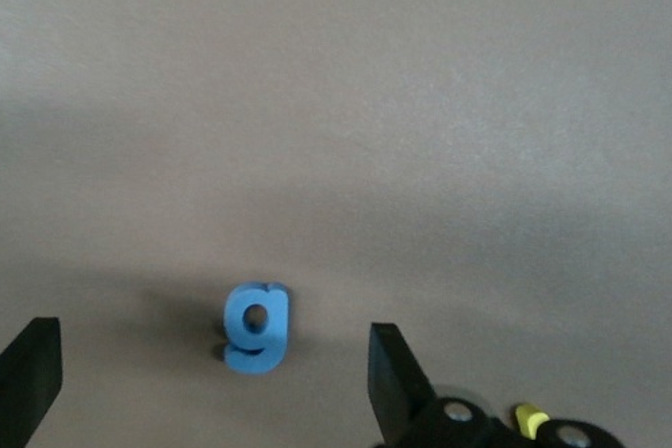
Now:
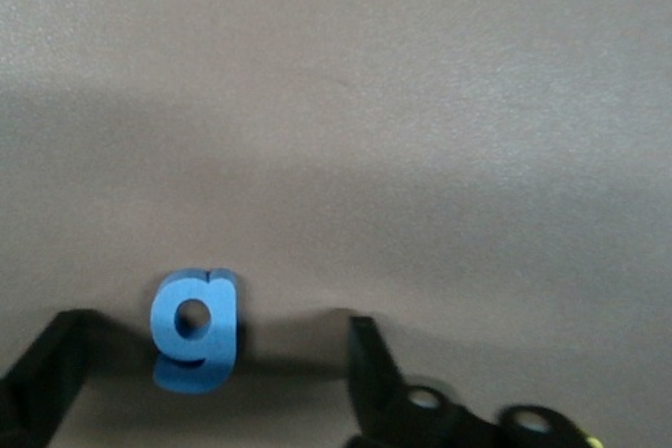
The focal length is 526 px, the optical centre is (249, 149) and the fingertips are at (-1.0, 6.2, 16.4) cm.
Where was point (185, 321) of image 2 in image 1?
[251, 320]
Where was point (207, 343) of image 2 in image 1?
[266, 336]
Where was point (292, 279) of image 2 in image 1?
[328, 291]
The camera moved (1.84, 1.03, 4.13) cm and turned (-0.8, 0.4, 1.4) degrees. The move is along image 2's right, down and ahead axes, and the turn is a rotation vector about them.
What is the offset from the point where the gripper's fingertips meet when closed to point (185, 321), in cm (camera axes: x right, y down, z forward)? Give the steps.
Match in image 1: (251, 320)
Lens distortion: small
Corrected for the turn = (251, 320) rotated by (0.8, -0.4, -1.4) degrees = (251, 312)
Parallax in x = 251 - 185 = 66 px
Pixels from centre = 251 - 249 = 2 px
Depth = (focal length · move right - pixels from centre · move ahead) / parallax = (526 · 1.84 - 2 · 4.13) / 66 = (967.84 - 8.26) / 66 = 959.58 / 66 = 14.5 cm
Right of the camera = (x - centre x) · depth / focal length = (185 - 249) · 14.5 / 526 = -1.8 cm
Down from the camera = (y - centre y) · depth / focal length = (321 - 149) · 14.5 / 526 = 4.7 cm
From the fingertips = (right, down, depth) - fingertips = (-1.8, 4.7, 14.5) - (-1.0, 6.2, 16.4) = (-0.8, -1.5, -1.9) cm
Would closing now pinch that exact spot? maybe
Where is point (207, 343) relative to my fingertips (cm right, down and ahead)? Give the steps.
Match in image 1: (266, 336)
Lens distortion: small
Corrected for the turn = (266, 336) rotated by (0.8, -0.4, -1.4) degrees = (267, 327)
Parallax in x = 267 - 207 = 60 px
Pixels from centre = 267 - 249 = 18 px
Depth = (focal length · move right - pixels from centre · move ahead) / parallax = (526 · 1.84 - 18 · 4.13) / 60 = (967.84 - 74.34) / 60 = 893.5 / 60 = 14.9 cm
Right of the camera = (x - centre x) · depth / focal length = (207 - 249) · 14.9 / 526 = -1.2 cm
Down from the camera = (y - centre y) · depth / focal length = (343 - 149) · 14.9 / 526 = 5.5 cm
From the fingertips = (right, down, depth) - fingertips = (-1.2, 5.5, 14.9) - (-1.0, 6.2, 16.4) = (-0.2, -0.7, -1.5) cm
Would closing now pinch that exact spot? yes
